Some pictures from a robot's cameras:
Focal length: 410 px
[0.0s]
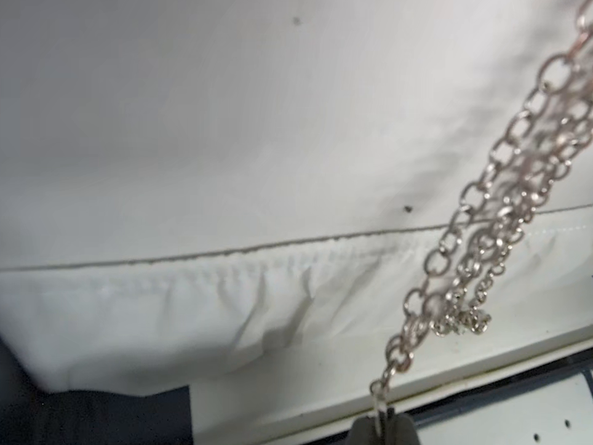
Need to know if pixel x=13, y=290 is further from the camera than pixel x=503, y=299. No
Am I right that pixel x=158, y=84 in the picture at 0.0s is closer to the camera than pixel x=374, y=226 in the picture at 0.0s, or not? Yes
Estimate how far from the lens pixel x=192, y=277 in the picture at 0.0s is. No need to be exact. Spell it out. Ten centimetres
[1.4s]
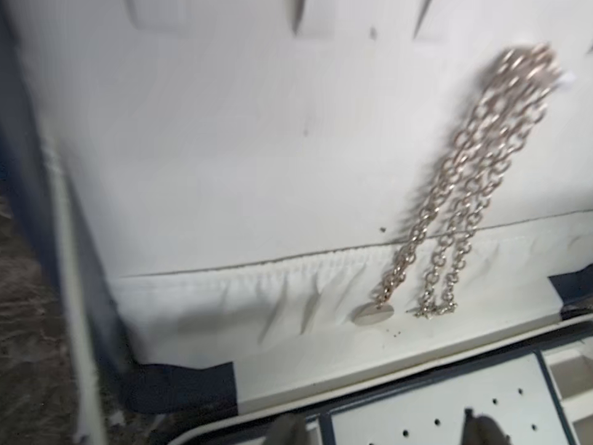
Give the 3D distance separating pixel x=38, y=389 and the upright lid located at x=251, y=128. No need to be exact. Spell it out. Eighteen centimetres
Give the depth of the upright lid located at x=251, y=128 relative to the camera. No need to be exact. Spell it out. Ten centimetres
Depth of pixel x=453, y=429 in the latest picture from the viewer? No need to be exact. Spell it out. Sixteen centimetres
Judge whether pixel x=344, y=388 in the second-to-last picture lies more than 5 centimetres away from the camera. Yes
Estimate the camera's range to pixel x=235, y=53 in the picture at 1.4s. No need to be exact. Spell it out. Nine centimetres
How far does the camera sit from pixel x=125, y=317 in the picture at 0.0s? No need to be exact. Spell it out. Ten centimetres
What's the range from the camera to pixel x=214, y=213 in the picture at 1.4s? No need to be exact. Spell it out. Twelve centimetres
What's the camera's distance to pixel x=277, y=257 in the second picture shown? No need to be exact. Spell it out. Fourteen centimetres
